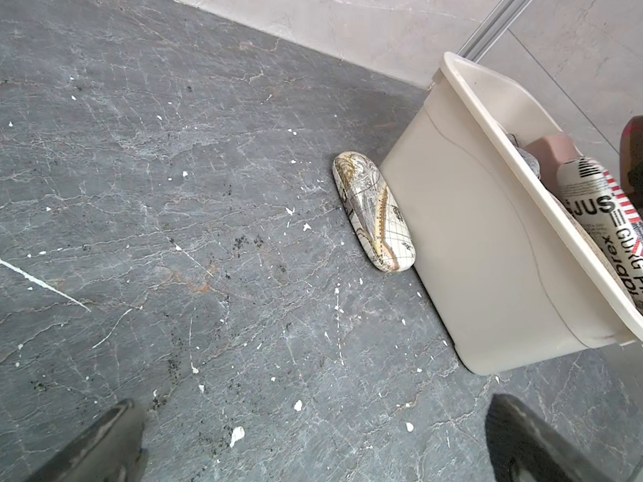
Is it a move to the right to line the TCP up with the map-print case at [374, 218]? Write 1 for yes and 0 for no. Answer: 1
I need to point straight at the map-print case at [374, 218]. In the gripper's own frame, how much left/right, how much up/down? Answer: 6.5 centimetres to the right; 9.0 centimetres down
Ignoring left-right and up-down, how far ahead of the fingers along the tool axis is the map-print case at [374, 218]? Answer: 30.1 centimetres
